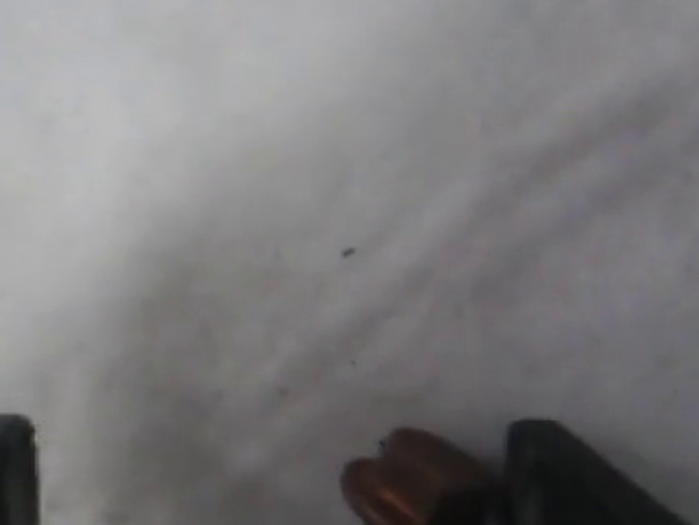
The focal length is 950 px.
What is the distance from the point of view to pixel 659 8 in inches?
5.04

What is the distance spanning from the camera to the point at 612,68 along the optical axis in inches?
5.09

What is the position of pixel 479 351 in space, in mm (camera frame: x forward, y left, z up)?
(133, -18, -12)

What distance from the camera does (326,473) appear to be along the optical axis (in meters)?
0.136

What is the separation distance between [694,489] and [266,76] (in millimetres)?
80

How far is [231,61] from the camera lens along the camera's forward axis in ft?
0.446

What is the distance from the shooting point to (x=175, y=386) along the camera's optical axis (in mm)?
139

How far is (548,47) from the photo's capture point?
0.130 metres

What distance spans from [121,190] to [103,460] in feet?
0.131

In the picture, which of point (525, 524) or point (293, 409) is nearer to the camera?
point (525, 524)

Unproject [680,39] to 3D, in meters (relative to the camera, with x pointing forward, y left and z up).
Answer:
(0.128, -0.043, 0.029)

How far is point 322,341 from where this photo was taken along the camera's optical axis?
0.136 m

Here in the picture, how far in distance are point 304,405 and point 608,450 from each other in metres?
0.041

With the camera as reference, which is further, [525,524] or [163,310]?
[163,310]

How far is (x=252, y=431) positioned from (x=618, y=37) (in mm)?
74

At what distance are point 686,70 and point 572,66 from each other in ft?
0.047

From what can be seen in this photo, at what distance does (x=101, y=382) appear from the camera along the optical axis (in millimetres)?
140

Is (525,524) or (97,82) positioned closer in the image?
(525,524)

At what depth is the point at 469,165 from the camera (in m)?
0.132

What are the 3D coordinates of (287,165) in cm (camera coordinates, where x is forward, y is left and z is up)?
(13.5, 0.9, 1.4)
